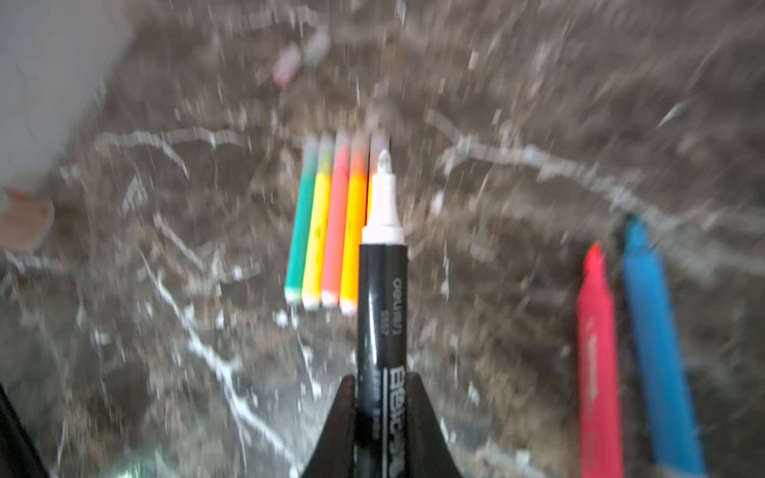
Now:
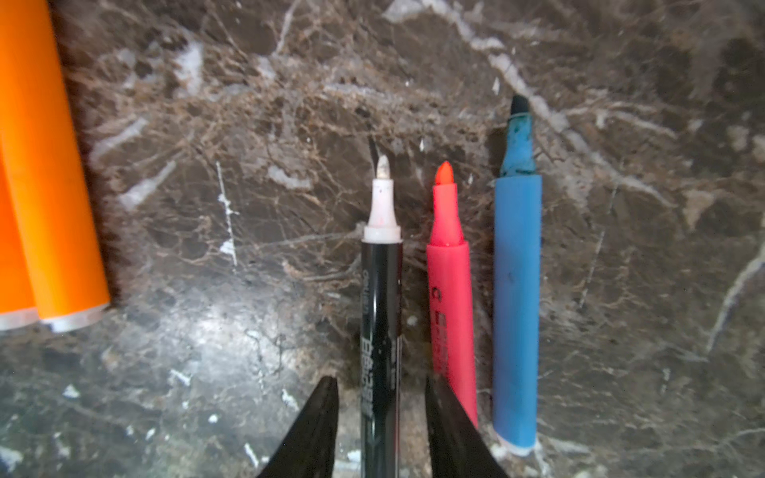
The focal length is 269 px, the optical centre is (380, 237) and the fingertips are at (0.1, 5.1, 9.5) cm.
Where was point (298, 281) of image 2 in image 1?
[484, 311]
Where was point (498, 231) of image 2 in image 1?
[630, 293]
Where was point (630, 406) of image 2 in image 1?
out of view
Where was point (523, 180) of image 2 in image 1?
[645, 259]
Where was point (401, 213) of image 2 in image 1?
[552, 276]
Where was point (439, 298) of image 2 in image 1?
[587, 328]
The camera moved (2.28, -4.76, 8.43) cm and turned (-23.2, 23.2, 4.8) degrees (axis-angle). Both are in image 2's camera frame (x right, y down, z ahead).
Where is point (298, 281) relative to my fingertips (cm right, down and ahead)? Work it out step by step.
Match in image 1: (484, 311)
Lens distortion: small
With the camera's turn undone = (484, 311) rotated by (23.2, -23.2, -4.8) degrees = (369, 194)
Parallax in y = 194 - 281 = -87 px
Pixels from centre = 194 - 237 = -43 px
Depth = (focal length * move down - pixels from centre * move ahead) / parallax = (269 * (-4.76) - (-43) * 8.43) / (-87) = (-1280.44 - (-362.49)) / (-87) = -917.95 / (-87) = 10.6 cm
Right of the camera ~ -3.3 cm
Down from the camera ~ 1.6 cm
Offset = (right, down, depth) - fingertips = (-3.3, 1.6, 10.6) - (0.1, 5.1, 9.5) = (-3.4, -3.5, 1.1) cm
Would closing now pinch that exact spot? no
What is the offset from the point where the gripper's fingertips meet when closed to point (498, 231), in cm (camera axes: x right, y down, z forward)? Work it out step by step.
Match in image 1: (630, 293)
Lens distortion: small, but non-square pixels can throw off triangulation
Estimated depth ~ 9.7 cm
Right of the camera = (x - centre x) * depth / focal length = (498 - 380) * 9.7 / 269 = 4.3 cm
Down from the camera = (y - centre y) * depth / focal length = (231 - 237) * 9.7 / 269 = -0.2 cm
Offset = (right, down, depth) - fingertips = (4.3, -0.2, 9.7) - (0.1, 5.1, 9.5) = (4.2, -5.3, 0.2) cm
Would closing now pinch that exact spot? no
